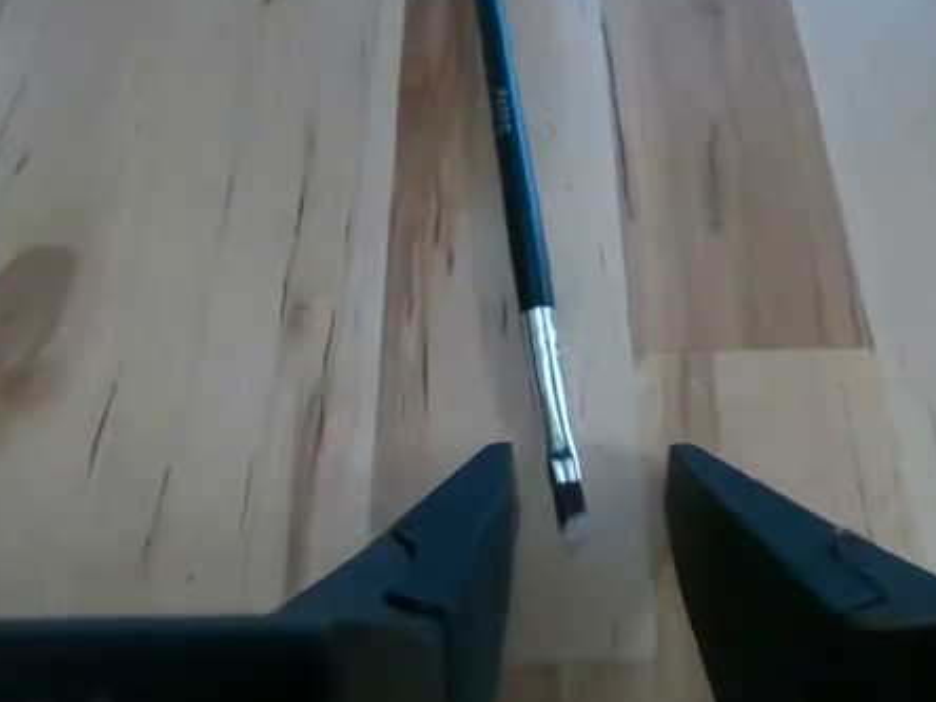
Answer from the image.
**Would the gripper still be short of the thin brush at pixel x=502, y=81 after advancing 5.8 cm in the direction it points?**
No.

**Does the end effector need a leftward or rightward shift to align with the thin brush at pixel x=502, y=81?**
left

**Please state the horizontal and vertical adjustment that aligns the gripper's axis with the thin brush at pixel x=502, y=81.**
Left 1.6 cm, then up 5.8 cm.

